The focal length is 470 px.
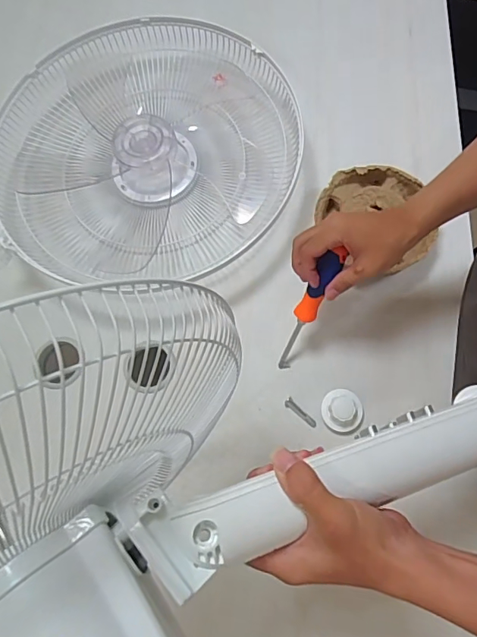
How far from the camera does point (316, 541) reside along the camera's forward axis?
1.091ft

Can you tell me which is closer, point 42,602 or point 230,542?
point 42,602

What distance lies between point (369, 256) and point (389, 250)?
0.021m

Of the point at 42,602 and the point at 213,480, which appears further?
the point at 213,480

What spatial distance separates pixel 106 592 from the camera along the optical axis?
300 millimetres

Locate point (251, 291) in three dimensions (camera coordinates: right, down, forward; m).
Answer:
(0.019, -0.039, 0.660)

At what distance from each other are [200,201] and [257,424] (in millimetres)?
329

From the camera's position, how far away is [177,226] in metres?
0.689

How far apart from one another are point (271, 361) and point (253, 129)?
36.0 centimetres

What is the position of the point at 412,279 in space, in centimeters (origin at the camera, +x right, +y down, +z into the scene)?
(24.5, -5.6, 64.8)

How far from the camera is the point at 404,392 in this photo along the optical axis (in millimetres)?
593

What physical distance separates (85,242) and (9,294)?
119 millimetres

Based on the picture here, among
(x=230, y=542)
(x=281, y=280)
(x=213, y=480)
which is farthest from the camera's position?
(x=281, y=280)

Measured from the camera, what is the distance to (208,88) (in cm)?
72.5

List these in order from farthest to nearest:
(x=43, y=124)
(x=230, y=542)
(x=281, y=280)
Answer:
(x=43, y=124) > (x=281, y=280) > (x=230, y=542)

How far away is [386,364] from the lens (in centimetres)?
61.3

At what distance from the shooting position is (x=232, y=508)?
332mm

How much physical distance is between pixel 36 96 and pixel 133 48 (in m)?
0.168

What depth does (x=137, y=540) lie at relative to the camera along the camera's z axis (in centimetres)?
33.2

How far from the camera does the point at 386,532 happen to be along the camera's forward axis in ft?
1.088

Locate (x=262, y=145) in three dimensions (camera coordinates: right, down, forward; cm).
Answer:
(3.7, -26.4, 69.8)

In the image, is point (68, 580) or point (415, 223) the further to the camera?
point (415, 223)

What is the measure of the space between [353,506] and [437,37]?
0.865m
